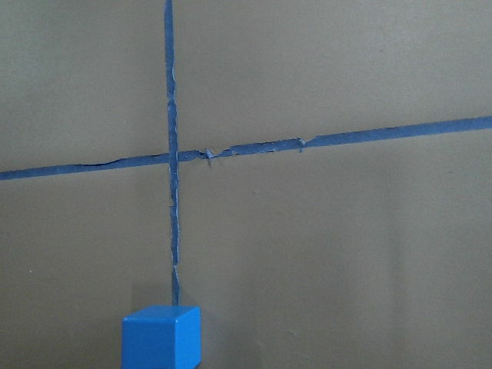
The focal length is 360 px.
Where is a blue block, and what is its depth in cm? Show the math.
Position in the image: (161, 334)
Edges: (122, 337), (200, 337)
Apparent size = 200 - 122 = 78 px
Real size ≈ 6.7 cm
Distance = focal length * real size / apparent size = 360 * 6.7 / 78 = 30.9 cm
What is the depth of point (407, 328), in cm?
28.7
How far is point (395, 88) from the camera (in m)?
0.310
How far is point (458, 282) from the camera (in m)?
0.282
